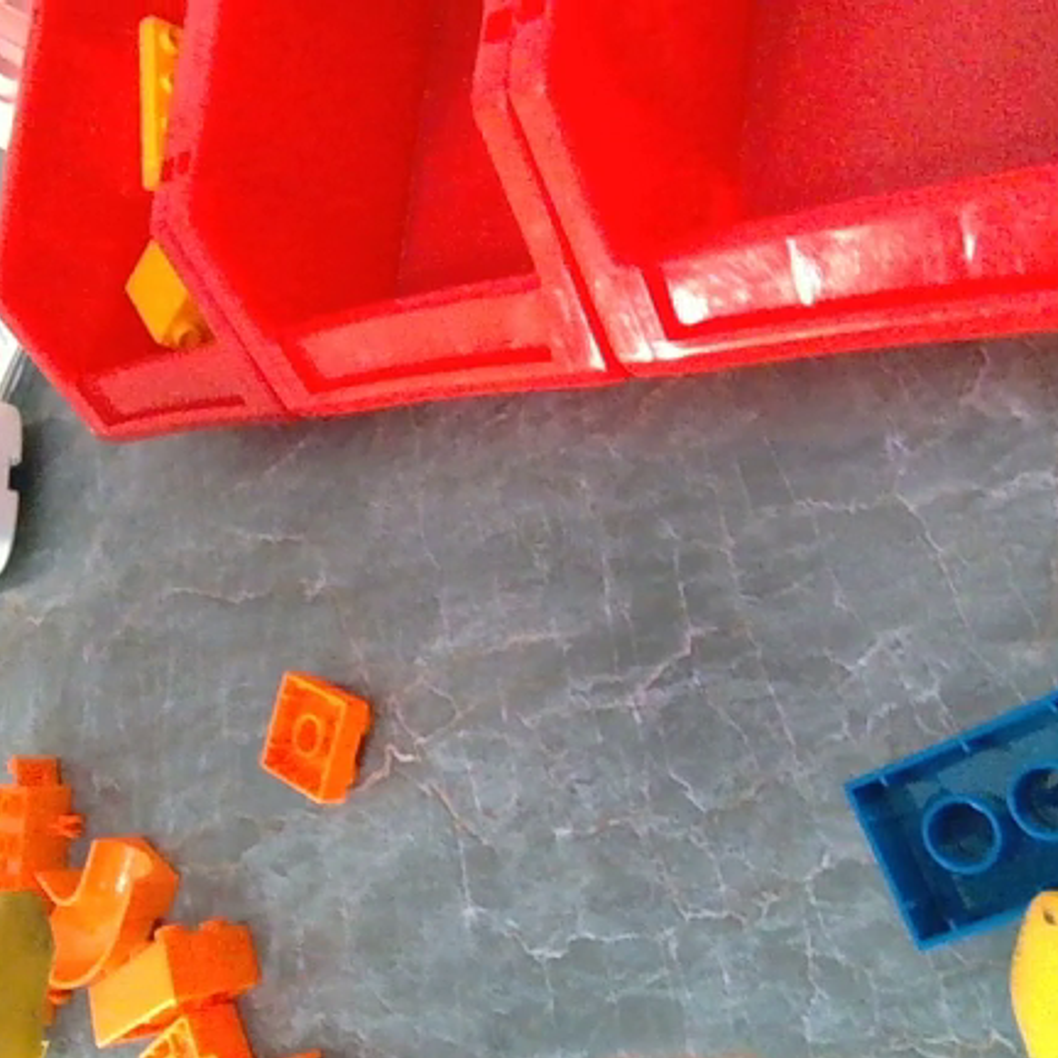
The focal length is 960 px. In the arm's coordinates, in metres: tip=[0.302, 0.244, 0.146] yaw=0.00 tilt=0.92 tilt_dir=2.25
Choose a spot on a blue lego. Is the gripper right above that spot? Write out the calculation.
Blue lego: at (1037, 802)
Going straight down, the gripper lands at: (906, 869)
Gap right in the image ~ 0.022 m
Gap up in the image ~ 0.012 m
Image right, in the arm's axes = (cos(yaw), sin(yaw)) = (cos(0.00), sin(0.00)) = (1.000, 0.000)
Image up, in the arm's axes = (-sin(yaw), cos(yaw)) = (0.000, 1.000)
Move = gap right * image right + gap up * image up = 0.022 * (1.000, 0.000) + 0.012 * (0.000, 1.000) = (0.022, 0.012) m
New position = tip + move = (0.302, 0.244) + (0.022, 0.012) = (0.324, 0.256) m
Length of the move = sqrt(0.022**2 + 0.012**2) = 0.025 m
Lined up (within 0.02 m)? 0.025 >= 0.02, so no
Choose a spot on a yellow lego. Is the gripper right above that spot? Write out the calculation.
Yellow lego: at (155, 287)
Going straight down, the gripper lands at: (906, 869)
Gap right in the image ~ -0.245 m
Gap up in the image ~ 0.193 m
Image right, in the arm's axes = (cos(yaw), sin(yaw)) = (cos(0.00), sin(0.00)) = (1.000, 0.000)
Image up, in the arm's axes = (-sin(yaw), cos(yaw)) = (0.000, 1.000)
Move = gap right * image right + gap up * image up = -0.245 * (1.000, 0.000) + 0.193 * (0.000, 1.000) = (-0.245, 0.193) m
New position = tip + move = (0.302, 0.244) + (-0.245, 0.193) = (0.057, 0.437) m
Length of the move = sqrt((-0.245)**2 + 0.193**2) = 0.312 m
Lined up (within 0.02 m)? 0.312 >= 0.02, so no
